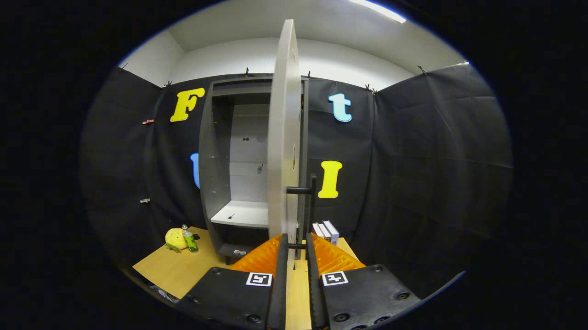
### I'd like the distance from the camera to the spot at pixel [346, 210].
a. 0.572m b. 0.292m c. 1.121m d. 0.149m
c.

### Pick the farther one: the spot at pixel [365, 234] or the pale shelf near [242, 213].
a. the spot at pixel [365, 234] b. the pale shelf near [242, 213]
a.

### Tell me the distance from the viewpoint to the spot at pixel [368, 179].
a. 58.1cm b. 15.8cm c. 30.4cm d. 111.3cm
d.

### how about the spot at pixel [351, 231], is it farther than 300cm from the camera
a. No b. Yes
a.

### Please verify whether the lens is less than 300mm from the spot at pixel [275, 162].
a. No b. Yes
b.

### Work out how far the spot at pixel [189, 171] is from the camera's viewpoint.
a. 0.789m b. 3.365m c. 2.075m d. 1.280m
a.

